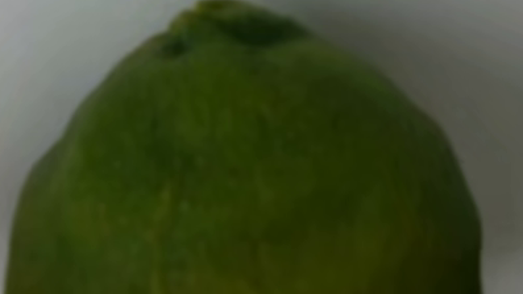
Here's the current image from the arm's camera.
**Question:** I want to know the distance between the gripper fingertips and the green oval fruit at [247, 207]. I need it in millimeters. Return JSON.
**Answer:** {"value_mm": 40}

